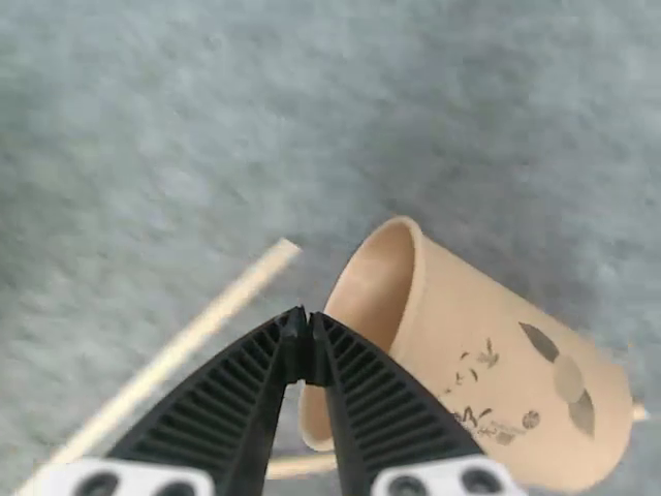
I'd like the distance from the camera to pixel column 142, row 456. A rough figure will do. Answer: Estimated at 8 cm.
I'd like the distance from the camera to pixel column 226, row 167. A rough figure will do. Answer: Estimated at 18 cm.
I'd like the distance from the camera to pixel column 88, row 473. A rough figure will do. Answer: Estimated at 7 cm.
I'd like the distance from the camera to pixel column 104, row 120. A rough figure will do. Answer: Estimated at 17 cm.
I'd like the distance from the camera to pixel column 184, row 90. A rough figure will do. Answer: Estimated at 17 cm.
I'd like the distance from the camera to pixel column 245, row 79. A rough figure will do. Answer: Estimated at 17 cm.
